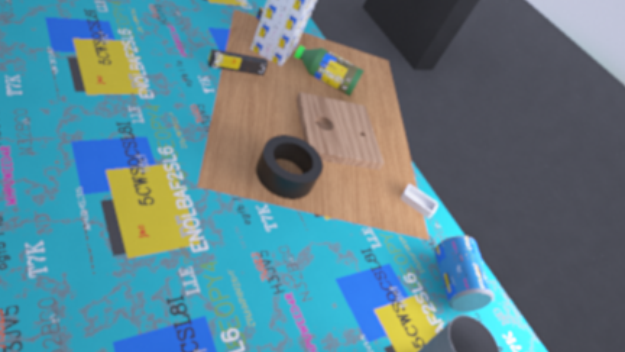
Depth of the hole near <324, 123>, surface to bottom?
1.6 centimetres
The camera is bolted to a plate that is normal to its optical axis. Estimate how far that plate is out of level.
47 deg
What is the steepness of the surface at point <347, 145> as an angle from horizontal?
0 deg
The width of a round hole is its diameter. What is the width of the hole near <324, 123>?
4.2 centimetres
